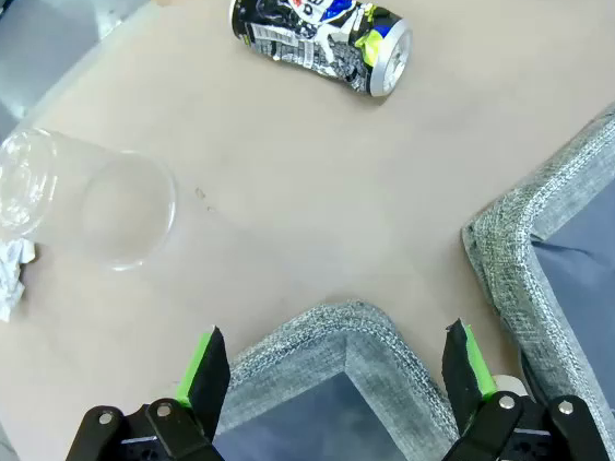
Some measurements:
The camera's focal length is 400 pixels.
Tell me: the spot at x=2, y=375 or the spot at x=600, y=375, which is nearer the camera?
The spot at x=600, y=375.

How much distance separates the camera from the crushed dark blue-silver can near x=319, y=34 (centimeters)?
About 22.6 centimetres.

How far is the crushed dark blue-silver can near x=319, y=34 to the spot at x=352, y=6 (centimeters)?
About 2.7 centimetres.

If you measured straight from the spot at x=274, y=285 to the spot at x=487, y=136 with a ruler, what would you get (centimeters)?
About 16.8 centimetres.

Give an estimate of the distance between the spot at x=2, y=375 and the spot at x=600, y=375. (Unit: centimeters)
About 49.5 centimetres.

If I drew a straight line from the spot at x=378, y=120 to the spot at x=564, y=267, how long would it be (centimeters)?
About 15.1 centimetres.

Can you tell how far the spot at x=352, y=6 is from the camera (centimeters)?
About 21.4 centimetres.

Camera-to-spot at x=378, y=120 range (centimeters)?
About 24.7 centimetres.

